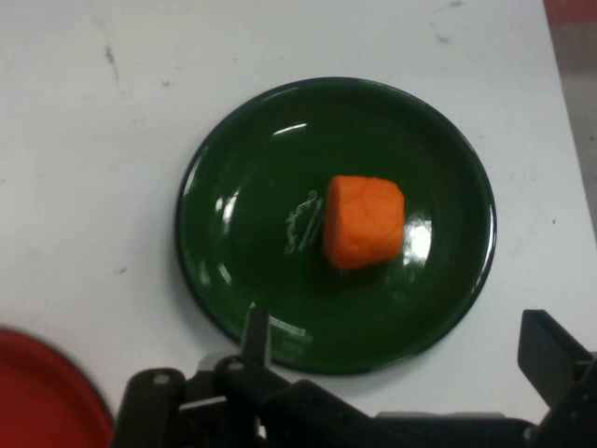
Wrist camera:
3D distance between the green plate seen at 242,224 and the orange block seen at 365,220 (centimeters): 10.1
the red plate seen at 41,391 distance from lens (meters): 0.368
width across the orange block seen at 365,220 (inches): 2.2
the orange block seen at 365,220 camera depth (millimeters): 360
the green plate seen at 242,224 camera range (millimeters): 416
